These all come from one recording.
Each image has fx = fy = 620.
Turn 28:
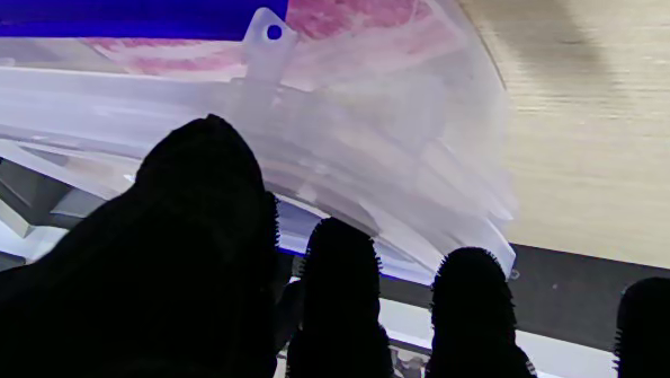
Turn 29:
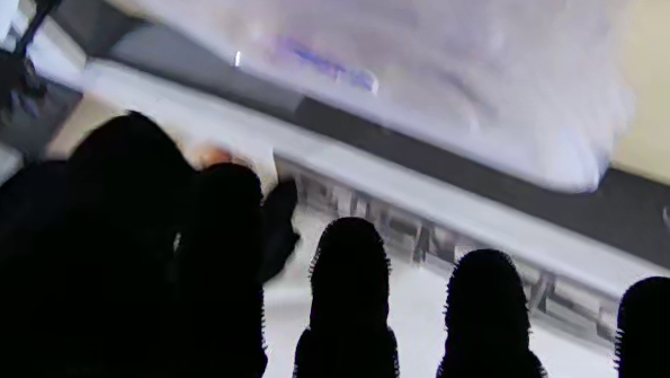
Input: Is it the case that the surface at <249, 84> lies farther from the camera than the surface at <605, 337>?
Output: yes
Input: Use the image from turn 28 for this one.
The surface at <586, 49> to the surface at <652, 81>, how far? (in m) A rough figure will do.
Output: 0.03
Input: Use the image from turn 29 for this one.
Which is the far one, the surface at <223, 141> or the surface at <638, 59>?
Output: surface at <223, 141>
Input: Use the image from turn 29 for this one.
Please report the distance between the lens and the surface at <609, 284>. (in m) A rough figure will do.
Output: 0.50
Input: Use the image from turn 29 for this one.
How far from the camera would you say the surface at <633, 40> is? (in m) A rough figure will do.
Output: 0.27
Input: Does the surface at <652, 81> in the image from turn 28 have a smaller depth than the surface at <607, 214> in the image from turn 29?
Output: yes
